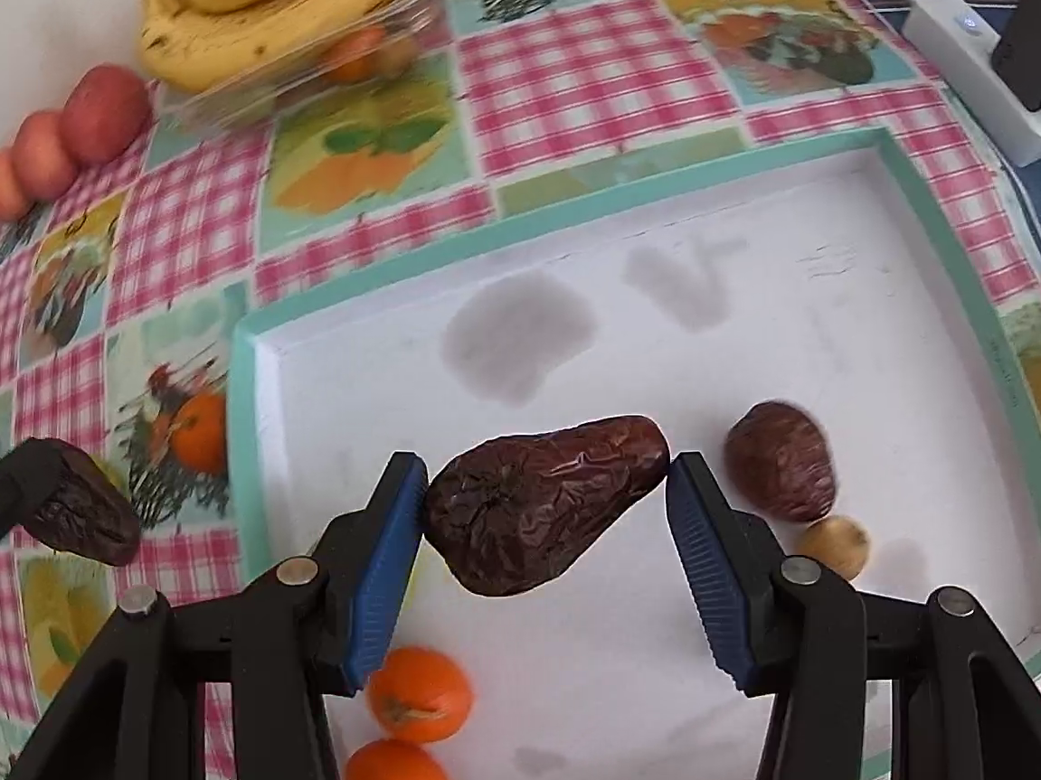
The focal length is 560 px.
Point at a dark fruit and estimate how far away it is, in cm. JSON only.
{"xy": [516, 507], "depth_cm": 9.9}
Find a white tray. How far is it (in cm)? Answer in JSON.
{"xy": [808, 275], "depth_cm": 20.1}
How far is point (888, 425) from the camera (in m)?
0.174
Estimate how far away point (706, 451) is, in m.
0.184
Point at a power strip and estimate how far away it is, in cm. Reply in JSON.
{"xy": [949, 33], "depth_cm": 21.5}
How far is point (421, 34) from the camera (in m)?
0.273
